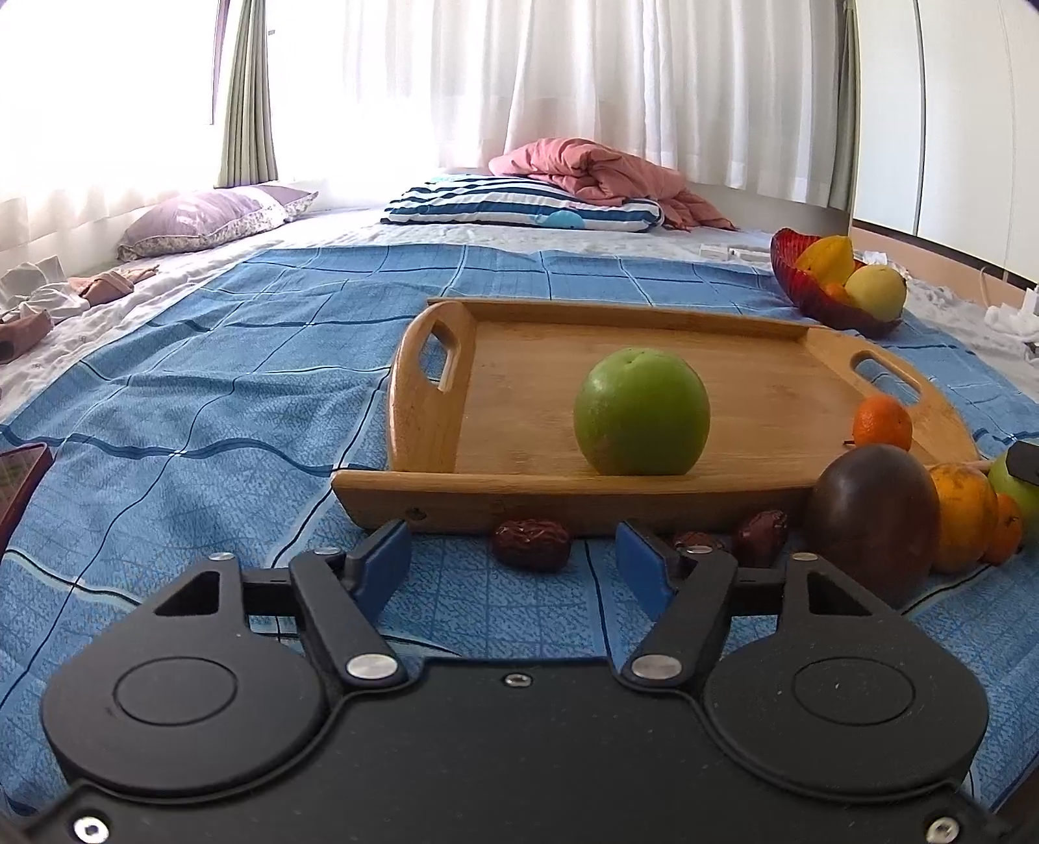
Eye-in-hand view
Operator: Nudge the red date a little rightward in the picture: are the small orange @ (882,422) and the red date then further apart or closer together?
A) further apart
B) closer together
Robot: B
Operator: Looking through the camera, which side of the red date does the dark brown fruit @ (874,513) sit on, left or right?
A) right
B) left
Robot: A
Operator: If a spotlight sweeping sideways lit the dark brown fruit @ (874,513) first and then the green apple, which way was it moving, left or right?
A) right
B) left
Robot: B
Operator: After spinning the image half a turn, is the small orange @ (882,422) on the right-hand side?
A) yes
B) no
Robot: B
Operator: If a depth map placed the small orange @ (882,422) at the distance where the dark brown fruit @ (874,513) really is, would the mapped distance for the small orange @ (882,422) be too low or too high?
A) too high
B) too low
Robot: B
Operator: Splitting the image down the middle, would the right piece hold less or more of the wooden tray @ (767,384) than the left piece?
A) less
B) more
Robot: B
